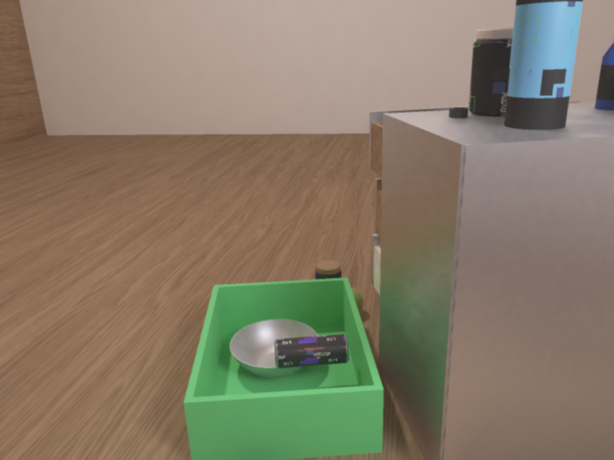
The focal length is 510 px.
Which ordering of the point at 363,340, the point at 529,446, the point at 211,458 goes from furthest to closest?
the point at 363,340 → the point at 211,458 → the point at 529,446

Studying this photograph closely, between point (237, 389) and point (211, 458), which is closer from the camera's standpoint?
point (211, 458)

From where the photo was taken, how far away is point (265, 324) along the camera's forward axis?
109.5 centimetres

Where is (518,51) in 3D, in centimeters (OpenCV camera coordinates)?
(26.7, -22.5, 63.9)

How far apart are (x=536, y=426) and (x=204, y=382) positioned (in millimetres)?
528

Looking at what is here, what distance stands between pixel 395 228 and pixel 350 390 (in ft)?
0.89

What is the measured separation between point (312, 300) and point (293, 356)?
0.823 feet

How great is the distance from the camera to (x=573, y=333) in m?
0.68

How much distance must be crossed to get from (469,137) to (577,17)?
193mm

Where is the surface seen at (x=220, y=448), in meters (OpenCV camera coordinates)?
(-0.134, 0.340, 0.786)

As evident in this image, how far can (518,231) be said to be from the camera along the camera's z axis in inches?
24.20

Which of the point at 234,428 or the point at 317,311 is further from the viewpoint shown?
the point at 317,311

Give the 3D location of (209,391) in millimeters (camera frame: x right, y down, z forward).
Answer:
(-177, 293, 917)

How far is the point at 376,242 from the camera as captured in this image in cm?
103.9

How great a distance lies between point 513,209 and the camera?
0.60 m

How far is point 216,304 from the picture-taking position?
1063 mm

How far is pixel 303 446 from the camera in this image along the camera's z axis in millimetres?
794

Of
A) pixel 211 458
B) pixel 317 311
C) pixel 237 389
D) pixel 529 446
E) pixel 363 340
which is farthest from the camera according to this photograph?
pixel 317 311

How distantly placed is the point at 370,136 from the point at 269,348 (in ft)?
1.61

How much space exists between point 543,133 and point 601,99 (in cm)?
27.2

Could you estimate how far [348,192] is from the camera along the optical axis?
2.26 m

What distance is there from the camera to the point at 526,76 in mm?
636

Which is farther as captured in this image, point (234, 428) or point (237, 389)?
point (237, 389)
